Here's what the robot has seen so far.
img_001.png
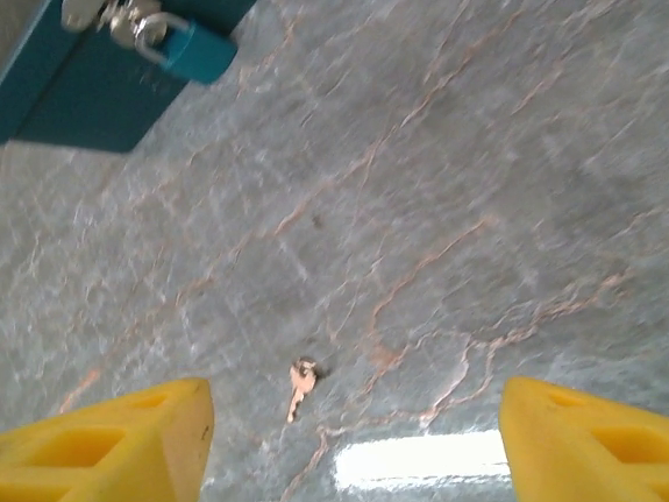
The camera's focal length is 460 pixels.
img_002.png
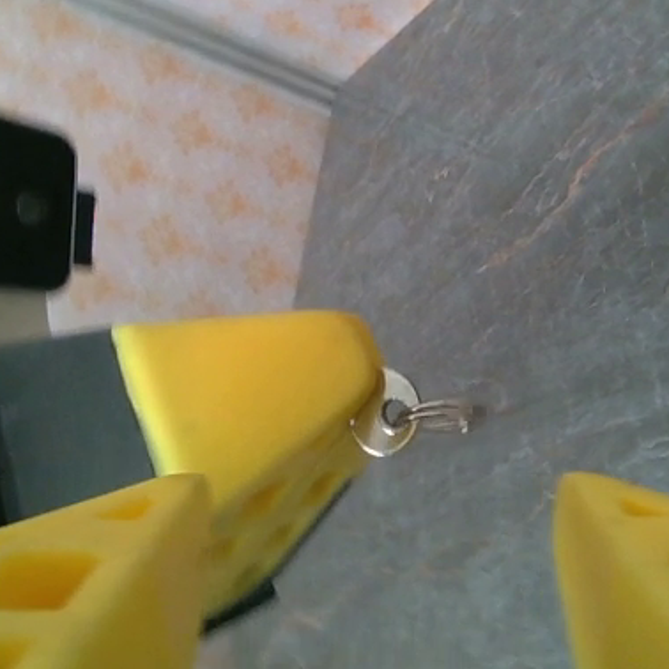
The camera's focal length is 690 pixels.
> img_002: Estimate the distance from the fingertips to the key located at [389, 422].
26 mm
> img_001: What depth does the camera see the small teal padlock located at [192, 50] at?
192 mm
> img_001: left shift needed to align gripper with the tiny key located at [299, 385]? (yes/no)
yes
